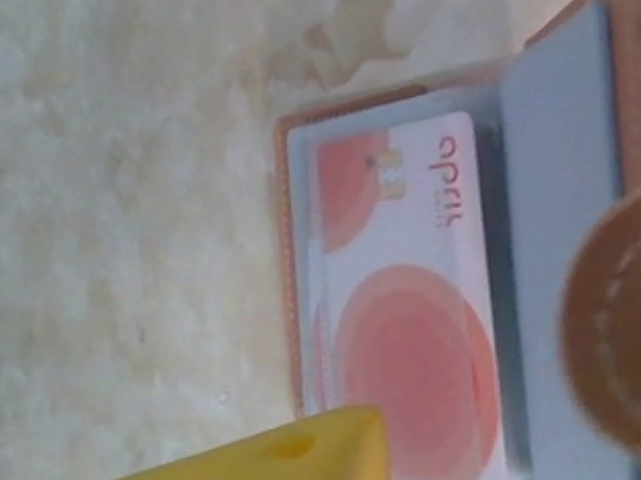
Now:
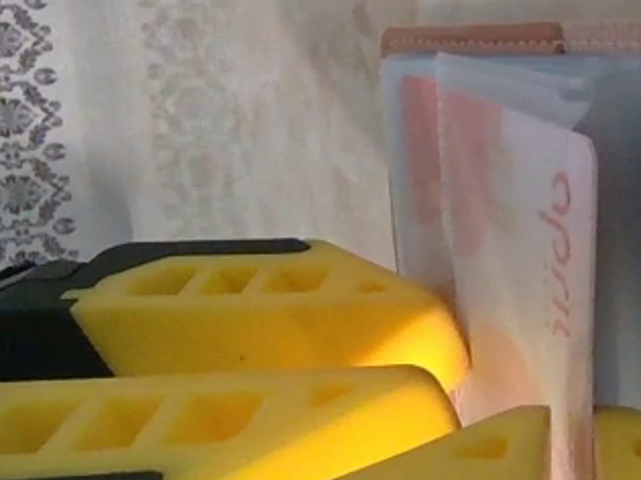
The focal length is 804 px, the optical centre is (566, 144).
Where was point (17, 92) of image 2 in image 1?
out of view
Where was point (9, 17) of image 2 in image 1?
out of view
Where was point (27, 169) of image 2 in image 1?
out of view
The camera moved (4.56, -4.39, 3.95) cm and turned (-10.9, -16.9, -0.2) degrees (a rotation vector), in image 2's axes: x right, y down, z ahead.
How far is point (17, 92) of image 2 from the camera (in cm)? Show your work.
Match in image 1: out of view, so can't triangulate
Depth by eye: about 61.5 cm
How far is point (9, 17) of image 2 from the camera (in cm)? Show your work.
Match in image 1: out of view, so can't triangulate
Depth by eye: about 61.3 cm
